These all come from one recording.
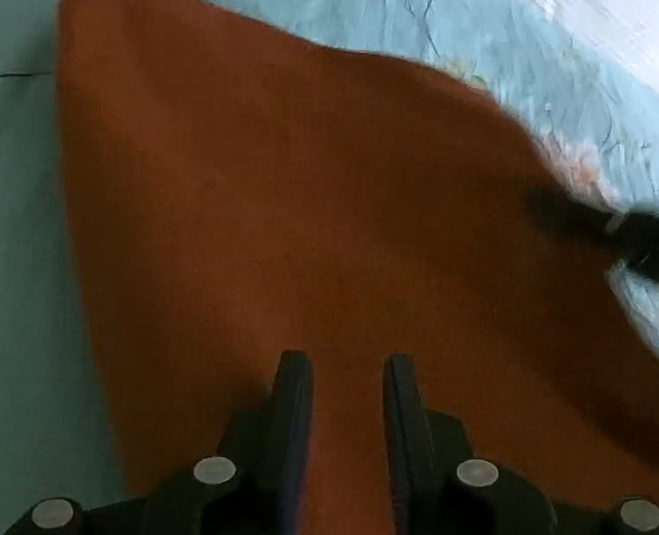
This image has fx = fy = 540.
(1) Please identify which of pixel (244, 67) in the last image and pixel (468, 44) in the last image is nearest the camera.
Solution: Pixel (244, 67) in the last image.
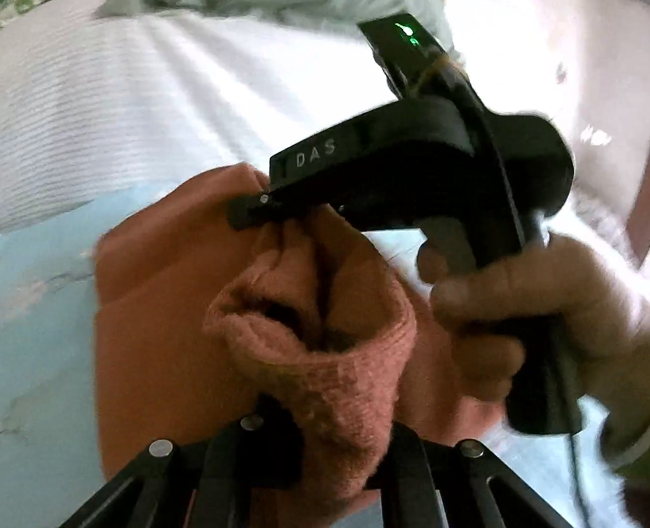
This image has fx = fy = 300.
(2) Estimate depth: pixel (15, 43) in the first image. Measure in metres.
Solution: Roughly 0.20 m.
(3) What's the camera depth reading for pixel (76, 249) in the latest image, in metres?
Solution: Roughly 0.29 m.
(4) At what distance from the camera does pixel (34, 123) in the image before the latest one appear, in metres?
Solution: Roughly 0.19 m.
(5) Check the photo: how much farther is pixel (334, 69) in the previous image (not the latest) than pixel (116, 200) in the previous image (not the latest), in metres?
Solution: Roughly 0.09 m.
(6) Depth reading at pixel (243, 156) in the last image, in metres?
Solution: Roughly 0.43 m.
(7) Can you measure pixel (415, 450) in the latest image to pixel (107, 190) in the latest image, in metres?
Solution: Roughly 0.49 m.
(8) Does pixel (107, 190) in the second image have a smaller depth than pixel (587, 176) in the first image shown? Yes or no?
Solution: Yes.
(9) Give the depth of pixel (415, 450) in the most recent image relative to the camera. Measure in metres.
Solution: Roughly 0.07 m.
